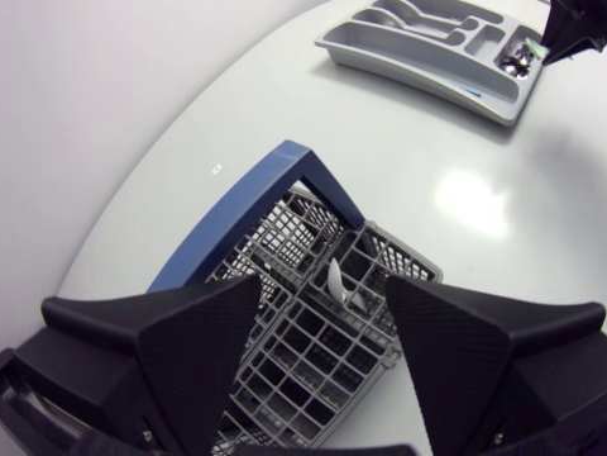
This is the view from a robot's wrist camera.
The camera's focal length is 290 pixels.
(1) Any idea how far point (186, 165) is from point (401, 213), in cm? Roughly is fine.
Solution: ~40 cm.
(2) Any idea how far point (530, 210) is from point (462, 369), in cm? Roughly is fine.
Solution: ~29 cm.
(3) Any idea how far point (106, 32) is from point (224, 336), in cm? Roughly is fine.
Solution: ~65 cm.
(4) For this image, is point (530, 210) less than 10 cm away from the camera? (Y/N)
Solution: N.
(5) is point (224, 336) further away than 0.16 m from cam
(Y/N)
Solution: N.
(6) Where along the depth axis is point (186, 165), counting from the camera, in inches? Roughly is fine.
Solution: ~20 in.
